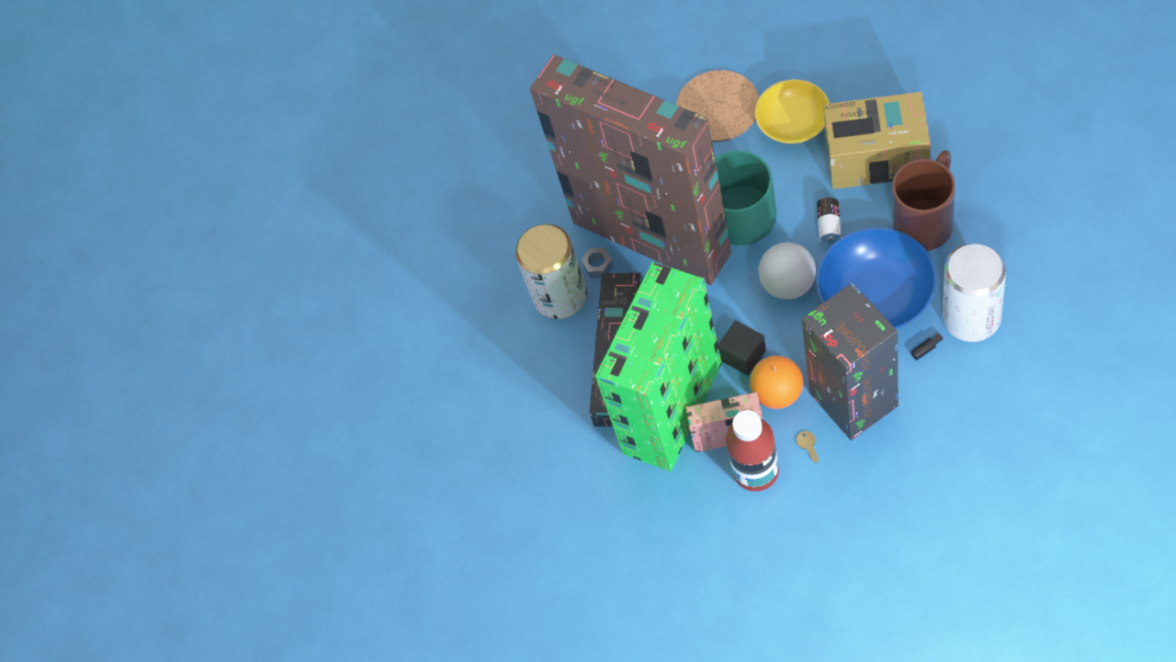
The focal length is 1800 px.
What's the depth of the cube @ <741, 348> in this frame?
(A) 1.0 meters
(B) 0.5 meters
(C) 2.1 meters
(D) 4.1 meters
(C) 2.1 meters

depth from camera for pixel <1046, 264>
(A) 2.1 meters
(B) 1.2 meters
(A) 2.1 meters

How much distance separates the camera from pixel <1120, 361>?
(A) 3.7 meters
(B) 2.0 meters
(B) 2.0 meters

How far apart are the cube @ <741, 348> and the ball @ <786, 270> in real space, point to point? A rough figure will do.
0.1 meters

the depth at the mug @ <746, 196>?
(A) 2.2 meters
(B) 1.3 meters
(A) 2.2 meters

